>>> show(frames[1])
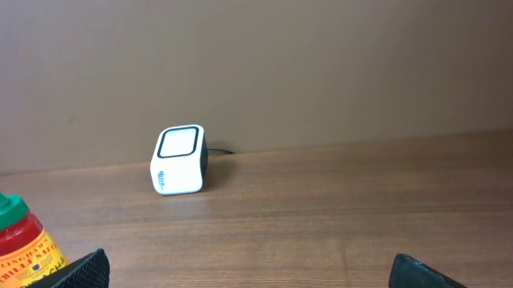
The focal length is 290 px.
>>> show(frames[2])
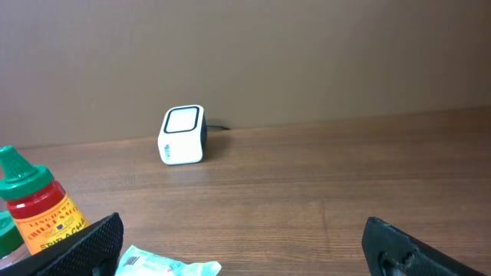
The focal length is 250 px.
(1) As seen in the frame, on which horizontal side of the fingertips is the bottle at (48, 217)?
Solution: Left.
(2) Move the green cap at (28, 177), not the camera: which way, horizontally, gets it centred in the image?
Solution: Right.
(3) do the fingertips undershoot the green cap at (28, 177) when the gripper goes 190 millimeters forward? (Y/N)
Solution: N.
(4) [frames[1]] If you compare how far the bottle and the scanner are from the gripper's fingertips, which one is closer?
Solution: The bottle.
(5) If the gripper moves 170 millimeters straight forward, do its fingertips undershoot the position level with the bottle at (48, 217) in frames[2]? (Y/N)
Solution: N.
